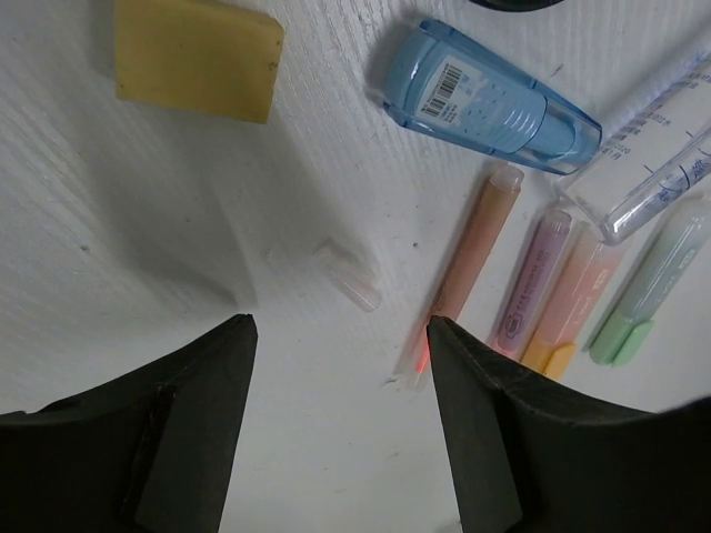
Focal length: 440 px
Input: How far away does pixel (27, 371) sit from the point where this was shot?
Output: Its depth is about 5.5 inches.
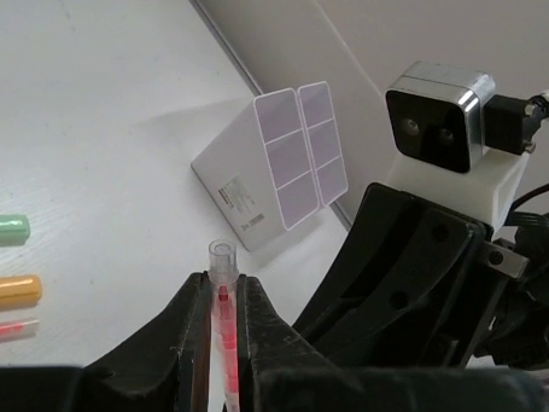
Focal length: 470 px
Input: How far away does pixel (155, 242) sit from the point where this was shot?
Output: Its depth is about 20.1 inches.
